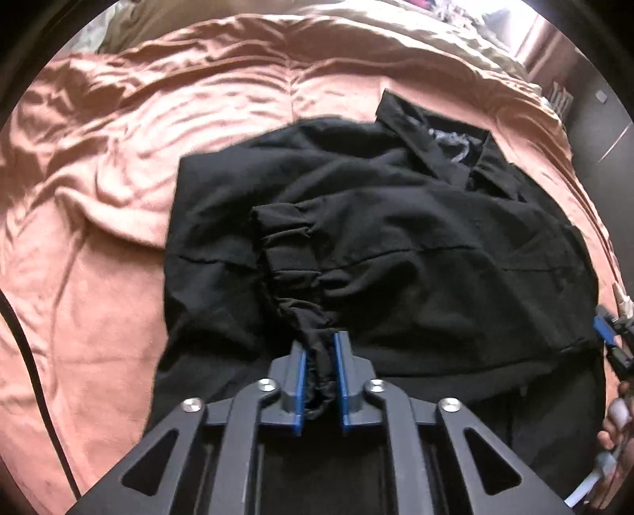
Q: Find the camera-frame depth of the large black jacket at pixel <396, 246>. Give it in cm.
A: around 12 cm
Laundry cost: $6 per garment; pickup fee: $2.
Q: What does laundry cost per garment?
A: Laundry costs $6 per garment.
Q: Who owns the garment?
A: Can't tell from the photo.
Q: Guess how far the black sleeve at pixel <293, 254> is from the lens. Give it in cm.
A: around 13 cm
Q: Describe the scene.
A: A black collared garment lies on a wrinkled pink cloth, with a sleeve folded across its front. A gripper with blue-lined jaws is at the cuff, and part of a hand shows at the right edge.
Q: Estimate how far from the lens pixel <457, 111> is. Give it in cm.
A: around 31 cm
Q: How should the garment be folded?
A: Hold the fabric gently, lay the sleeves flat, and smooth out wrinkles before each fold.
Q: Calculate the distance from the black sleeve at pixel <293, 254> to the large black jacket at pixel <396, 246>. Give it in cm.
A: around 5 cm
